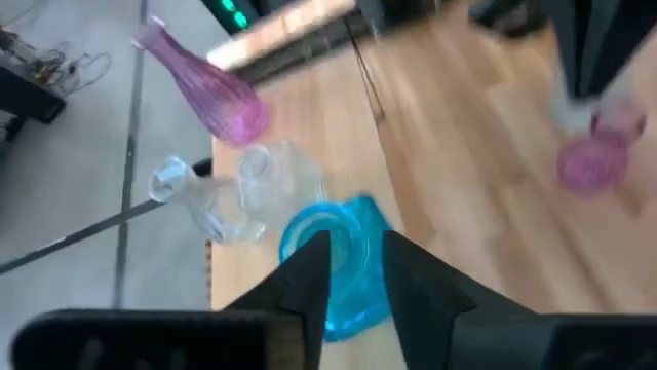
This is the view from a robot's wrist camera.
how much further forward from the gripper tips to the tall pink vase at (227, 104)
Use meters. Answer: 0.26m
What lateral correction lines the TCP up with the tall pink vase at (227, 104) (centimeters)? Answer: 12cm to the left
